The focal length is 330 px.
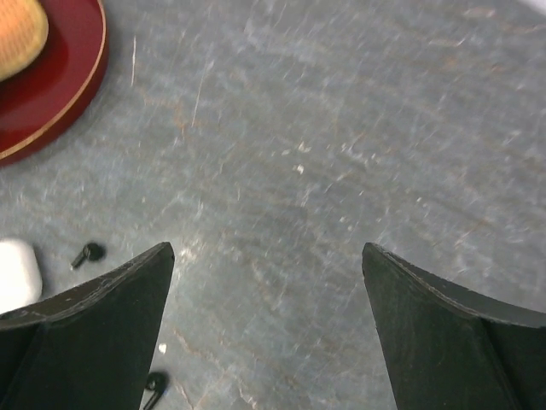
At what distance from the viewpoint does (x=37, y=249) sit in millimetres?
308

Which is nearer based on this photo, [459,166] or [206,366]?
[206,366]

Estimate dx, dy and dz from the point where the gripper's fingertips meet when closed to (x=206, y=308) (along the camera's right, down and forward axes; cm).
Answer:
(-5.4, 6.9, 14.0)

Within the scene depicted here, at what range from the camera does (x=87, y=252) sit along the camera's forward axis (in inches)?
11.70

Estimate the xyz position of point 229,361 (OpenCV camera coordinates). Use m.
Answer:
(-0.035, 0.129, 0.275)

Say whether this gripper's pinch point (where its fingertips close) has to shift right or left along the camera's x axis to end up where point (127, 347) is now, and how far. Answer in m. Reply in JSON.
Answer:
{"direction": "left", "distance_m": 0.043}

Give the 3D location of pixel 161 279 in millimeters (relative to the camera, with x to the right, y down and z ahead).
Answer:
(-44, 30, 135)

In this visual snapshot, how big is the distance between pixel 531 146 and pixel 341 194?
20.2 cm

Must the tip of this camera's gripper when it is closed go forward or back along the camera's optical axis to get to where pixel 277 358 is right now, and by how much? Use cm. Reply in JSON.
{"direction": "forward", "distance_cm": 12.6}

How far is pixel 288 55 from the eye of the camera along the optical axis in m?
0.376

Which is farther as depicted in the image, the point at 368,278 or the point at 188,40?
the point at 188,40

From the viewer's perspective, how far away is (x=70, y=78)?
1.207 feet

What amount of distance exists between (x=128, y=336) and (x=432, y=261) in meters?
0.272

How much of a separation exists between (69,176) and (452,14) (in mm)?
466

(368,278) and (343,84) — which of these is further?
(343,84)

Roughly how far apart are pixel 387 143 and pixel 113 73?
0.310 m

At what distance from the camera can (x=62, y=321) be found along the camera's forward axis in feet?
0.233

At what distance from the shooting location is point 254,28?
38.9 cm

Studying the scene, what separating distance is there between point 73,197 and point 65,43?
197 millimetres

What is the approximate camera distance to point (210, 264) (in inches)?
11.86

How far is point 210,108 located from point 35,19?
220mm

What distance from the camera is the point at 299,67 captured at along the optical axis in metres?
0.370

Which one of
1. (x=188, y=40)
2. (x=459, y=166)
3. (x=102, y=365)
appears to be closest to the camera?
(x=102, y=365)

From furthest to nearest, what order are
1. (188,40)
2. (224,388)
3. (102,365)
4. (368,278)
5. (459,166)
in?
1. (188,40)
2. (459,166)
3. (224,388)
4. (368,278)
5. (102,365)

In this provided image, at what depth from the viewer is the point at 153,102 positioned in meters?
0.359

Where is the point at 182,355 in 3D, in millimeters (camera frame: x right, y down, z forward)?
(-75, 125, 277)

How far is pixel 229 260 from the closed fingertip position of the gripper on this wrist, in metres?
0.160
